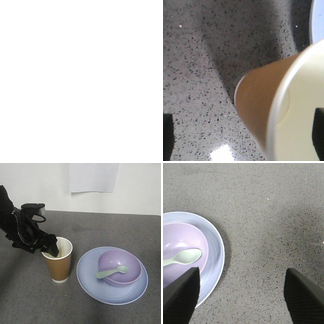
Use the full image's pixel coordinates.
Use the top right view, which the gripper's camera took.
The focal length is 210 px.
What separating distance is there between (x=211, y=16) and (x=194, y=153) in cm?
13.1

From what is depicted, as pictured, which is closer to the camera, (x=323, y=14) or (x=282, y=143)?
(x=282, y=143)

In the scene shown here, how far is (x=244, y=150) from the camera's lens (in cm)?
21.3

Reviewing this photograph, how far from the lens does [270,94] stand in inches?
3.67

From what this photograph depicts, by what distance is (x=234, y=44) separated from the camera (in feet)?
0.677

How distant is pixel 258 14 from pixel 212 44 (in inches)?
2.17

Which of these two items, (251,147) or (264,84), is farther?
(251,147)

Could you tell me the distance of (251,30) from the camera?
0.209m

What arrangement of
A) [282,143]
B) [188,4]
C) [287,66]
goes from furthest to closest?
[188,4] > [282,143] > [287,66]

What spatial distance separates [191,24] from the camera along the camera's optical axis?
19.7 centimetres

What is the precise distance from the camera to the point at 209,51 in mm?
201

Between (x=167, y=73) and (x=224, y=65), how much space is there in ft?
0.173

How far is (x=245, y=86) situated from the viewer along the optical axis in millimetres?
164

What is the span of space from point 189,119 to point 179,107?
0.048 ft

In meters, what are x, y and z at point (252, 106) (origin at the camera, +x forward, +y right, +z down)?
(0.122, 0.005, 0.015)

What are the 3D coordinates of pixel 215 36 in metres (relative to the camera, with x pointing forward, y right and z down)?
(0.202, -0.027, -0.042)

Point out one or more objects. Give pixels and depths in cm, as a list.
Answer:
- cup [260, 101]: 10.7 cm

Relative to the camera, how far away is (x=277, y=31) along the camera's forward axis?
8.47 inches
